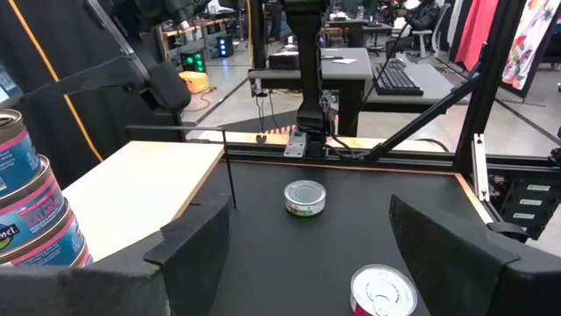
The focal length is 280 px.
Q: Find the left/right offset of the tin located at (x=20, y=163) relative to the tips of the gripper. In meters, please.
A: left by 0.199 m
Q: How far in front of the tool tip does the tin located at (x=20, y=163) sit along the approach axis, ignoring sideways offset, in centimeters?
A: 9.2 cm
